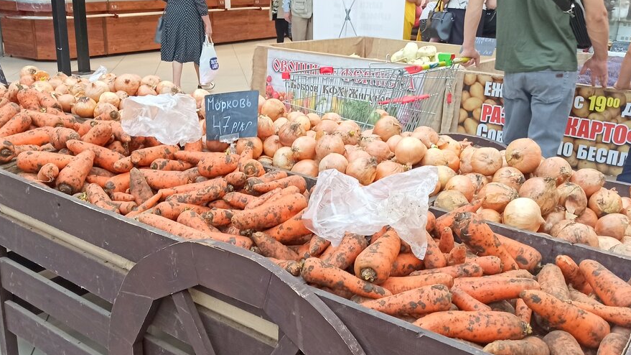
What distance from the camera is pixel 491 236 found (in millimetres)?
1526

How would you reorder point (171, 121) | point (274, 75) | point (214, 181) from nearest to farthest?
point (214, 181) → point (171, 121) → point (274, 75)

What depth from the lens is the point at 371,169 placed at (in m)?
2.01

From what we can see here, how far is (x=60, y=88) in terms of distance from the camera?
10.2 ft

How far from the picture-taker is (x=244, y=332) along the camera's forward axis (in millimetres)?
1379

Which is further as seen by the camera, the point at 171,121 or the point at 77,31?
the point at 77,31

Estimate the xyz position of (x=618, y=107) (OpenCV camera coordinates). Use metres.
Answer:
(2.12, -0.49, 4.20)

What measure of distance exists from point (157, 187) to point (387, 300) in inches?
43.1

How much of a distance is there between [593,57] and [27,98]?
3.28m

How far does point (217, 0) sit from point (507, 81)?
31.9 ft

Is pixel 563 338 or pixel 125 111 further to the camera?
pixel 125 111

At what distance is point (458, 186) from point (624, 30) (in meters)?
4.71

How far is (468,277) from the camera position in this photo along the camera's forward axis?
4.73 feet

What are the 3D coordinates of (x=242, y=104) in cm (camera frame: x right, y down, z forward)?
(-29, -29, 225)

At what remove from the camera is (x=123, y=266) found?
5.41ft

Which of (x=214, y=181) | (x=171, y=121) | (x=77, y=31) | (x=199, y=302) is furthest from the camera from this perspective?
(x=77, y=31)

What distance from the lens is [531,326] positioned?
54.2 inches

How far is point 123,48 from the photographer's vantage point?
10.9 m

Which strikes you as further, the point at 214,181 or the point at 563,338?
the point at 214,181

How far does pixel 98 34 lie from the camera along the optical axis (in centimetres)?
1048

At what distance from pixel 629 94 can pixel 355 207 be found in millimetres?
3336

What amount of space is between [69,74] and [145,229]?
7.10 metres

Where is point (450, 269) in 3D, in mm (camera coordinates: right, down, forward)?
(337, 231, 1464)
